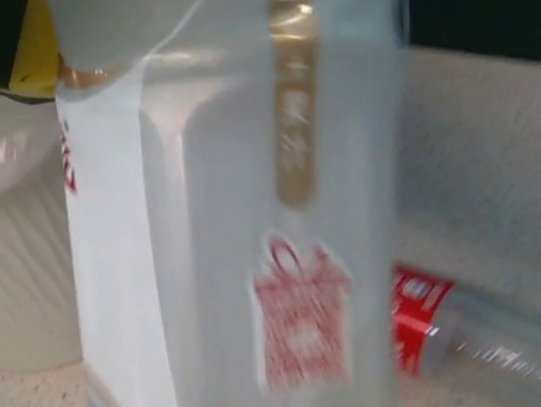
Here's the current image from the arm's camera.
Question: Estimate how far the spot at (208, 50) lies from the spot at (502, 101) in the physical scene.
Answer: 51.7 centimeters.

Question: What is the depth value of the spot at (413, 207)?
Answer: 47.8 centimeters.

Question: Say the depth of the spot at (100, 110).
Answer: 9.5 centimeters.

